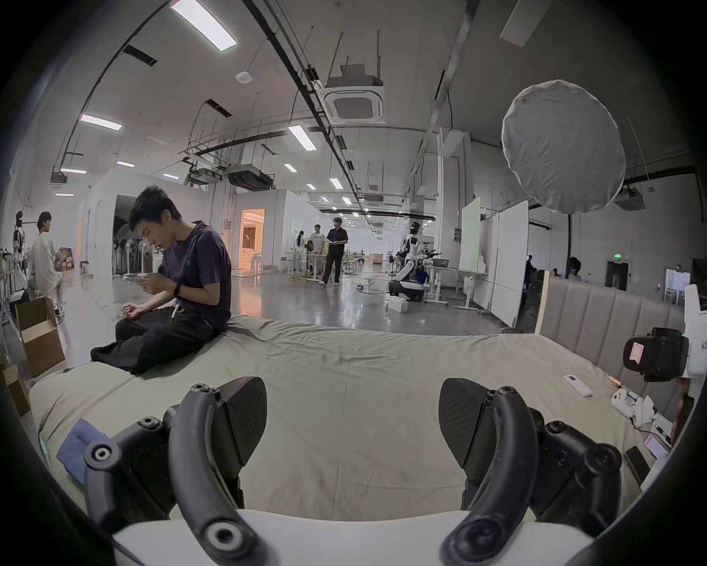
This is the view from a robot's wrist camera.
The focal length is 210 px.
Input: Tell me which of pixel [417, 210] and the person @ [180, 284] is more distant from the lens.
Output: pixel [417, 210]
